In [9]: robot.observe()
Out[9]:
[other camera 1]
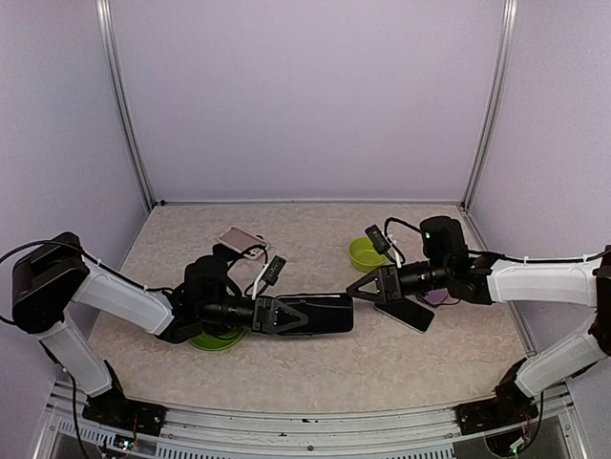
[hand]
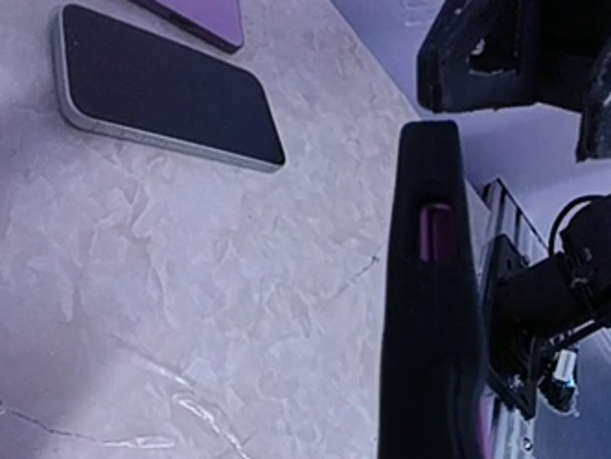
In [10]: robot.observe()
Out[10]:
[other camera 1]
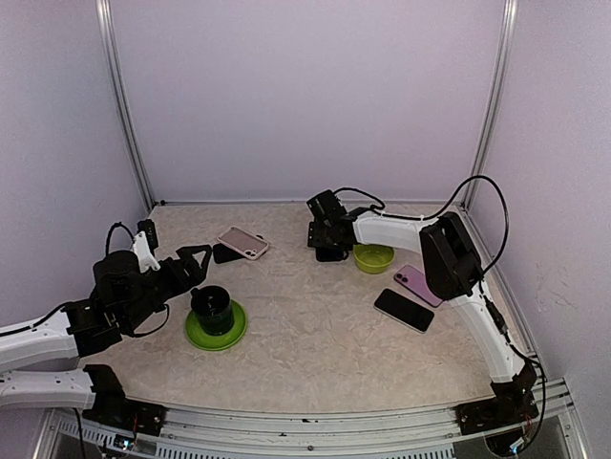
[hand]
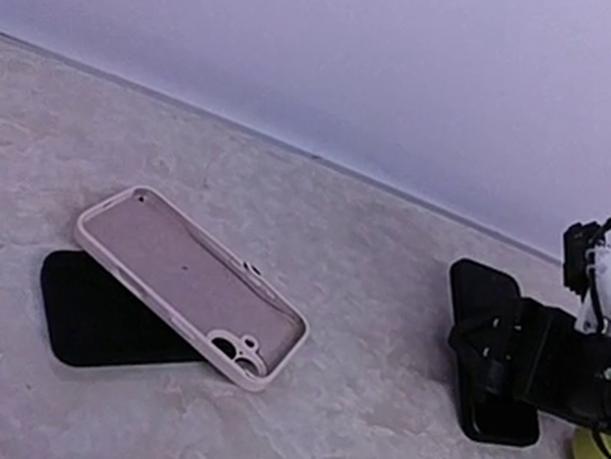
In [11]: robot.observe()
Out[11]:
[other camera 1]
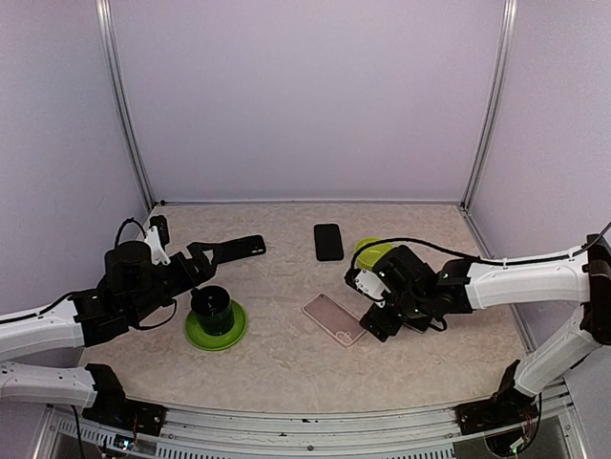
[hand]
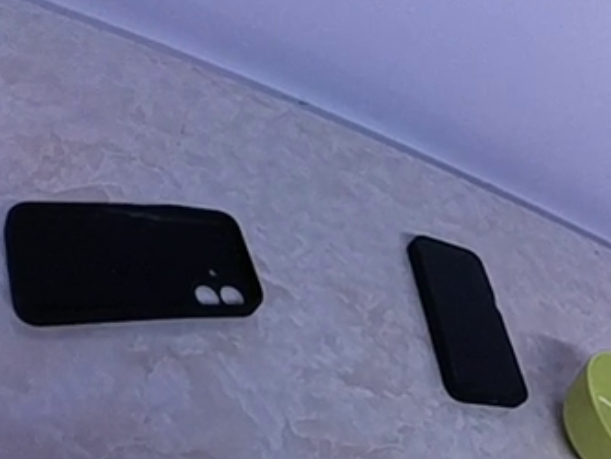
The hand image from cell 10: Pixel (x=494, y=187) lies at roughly 0.699 m from the camera.
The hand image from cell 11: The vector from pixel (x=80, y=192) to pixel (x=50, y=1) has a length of 0.233 m.
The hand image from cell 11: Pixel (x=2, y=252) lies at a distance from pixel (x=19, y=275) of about 0.022 m.
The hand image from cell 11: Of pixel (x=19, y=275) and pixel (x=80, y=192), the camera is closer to pixel (x=19, y=275).
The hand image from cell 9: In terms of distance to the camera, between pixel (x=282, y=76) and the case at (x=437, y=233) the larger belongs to pixel (x=282, y=76).
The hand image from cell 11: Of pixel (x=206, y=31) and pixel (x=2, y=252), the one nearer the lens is pixel (x=2, y=252).
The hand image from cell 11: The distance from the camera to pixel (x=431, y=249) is 0.525 m.
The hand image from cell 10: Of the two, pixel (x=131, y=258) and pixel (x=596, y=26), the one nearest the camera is pixel (x=131, y=258).
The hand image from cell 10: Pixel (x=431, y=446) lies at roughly 0.419 m from the camera.
